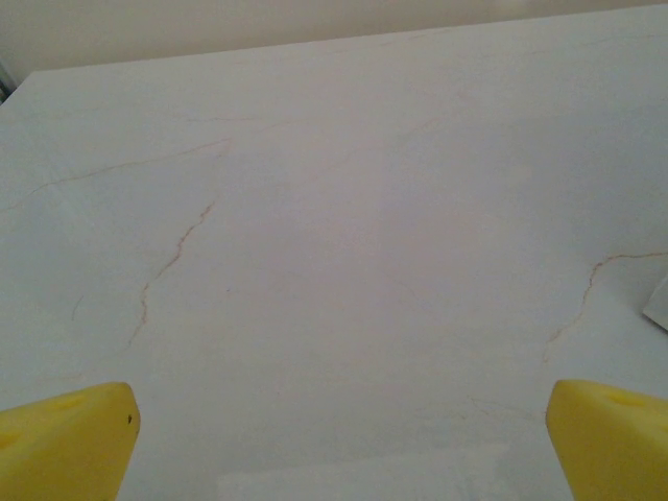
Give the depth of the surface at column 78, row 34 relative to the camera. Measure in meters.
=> about 0.387 m
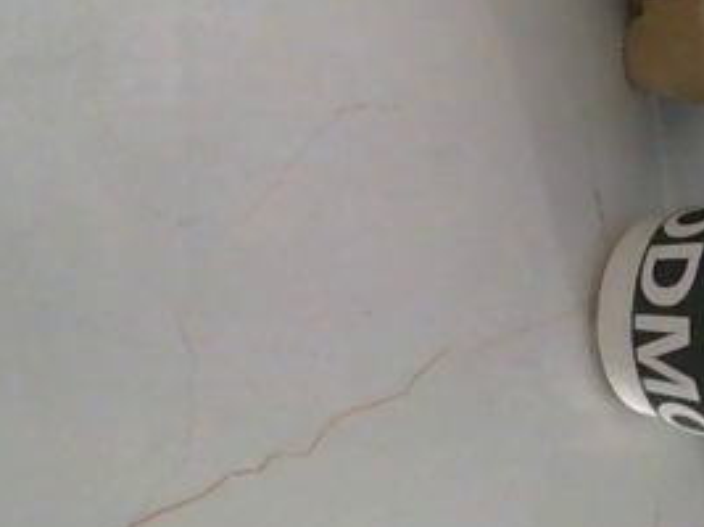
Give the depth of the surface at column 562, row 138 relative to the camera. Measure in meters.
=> about 0.287 m
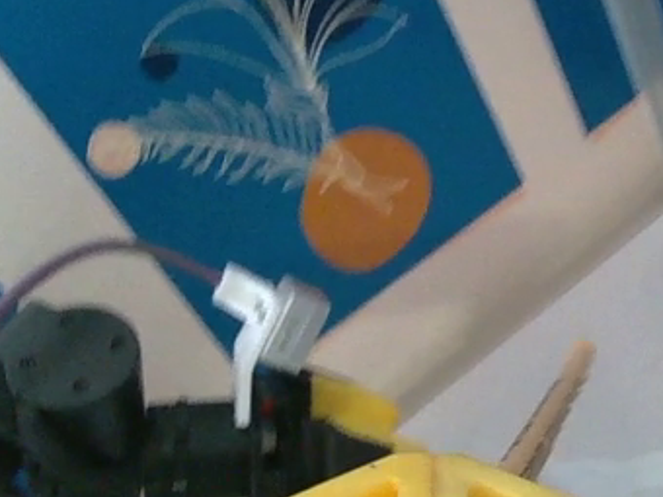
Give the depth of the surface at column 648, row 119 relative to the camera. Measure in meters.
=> about 0.999 m
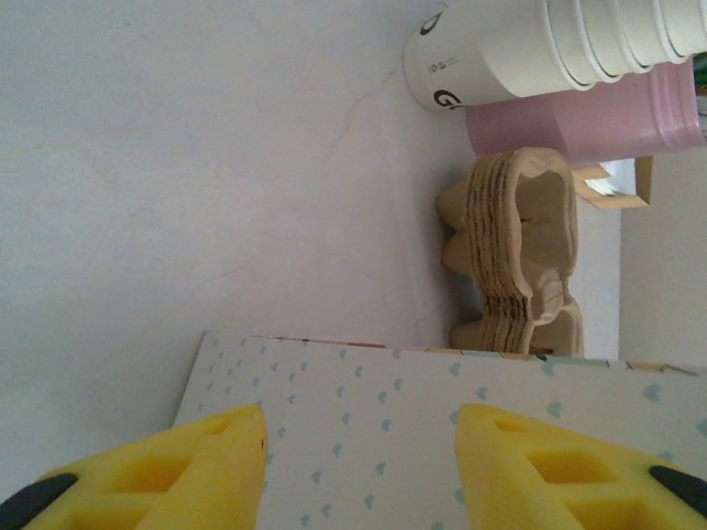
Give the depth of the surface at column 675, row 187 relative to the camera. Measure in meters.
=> about 0.655 m
